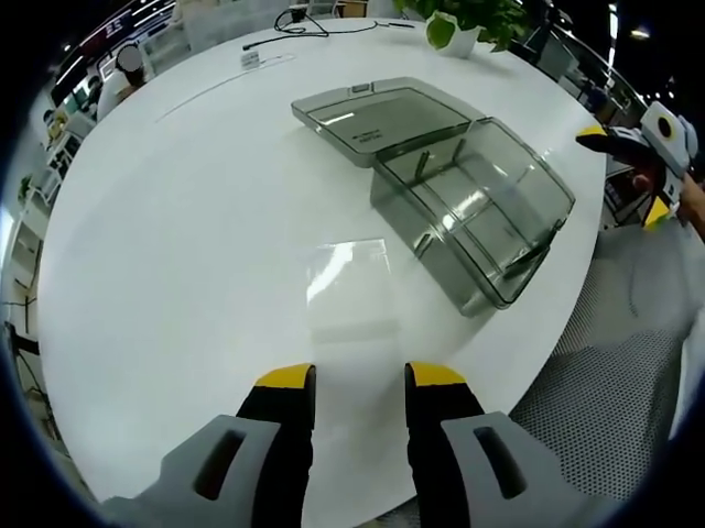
Operator: Can you tell how far the point at <551, 306> is from the camera, in meters? Round it.
Robot: 0.15
Operator: ok so the point at <185, 358> and the point at <401, 89>, which one is further away from the camera in this shot
Robot: point at <401, 89>
Operator: How much greater is the camera distance to the point at <296, 76> than to the point at <440, 238>, in meters? Round it.
Robot: 0.15
Operator: Need depth of the point at <392, 380> from the camera. I need it in meters. Round it.
Robot: 0.13
Operator: So is the point at <383, 255> further from the camera than 0.34 metres, would you say?
Robot: No
